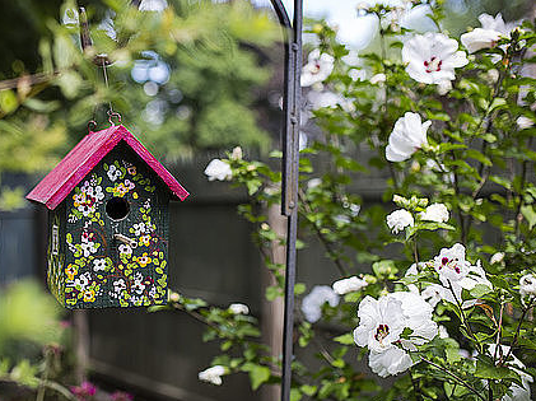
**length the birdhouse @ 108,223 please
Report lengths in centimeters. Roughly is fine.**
21 cm.

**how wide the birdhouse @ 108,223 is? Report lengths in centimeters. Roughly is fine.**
14 cm.

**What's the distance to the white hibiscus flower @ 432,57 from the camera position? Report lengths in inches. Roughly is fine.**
45 in.

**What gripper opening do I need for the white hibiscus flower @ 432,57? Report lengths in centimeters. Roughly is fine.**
8 cm.

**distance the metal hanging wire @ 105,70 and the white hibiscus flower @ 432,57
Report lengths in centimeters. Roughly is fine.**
43 cm.

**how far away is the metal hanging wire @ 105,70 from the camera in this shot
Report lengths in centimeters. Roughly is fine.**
101 cm.

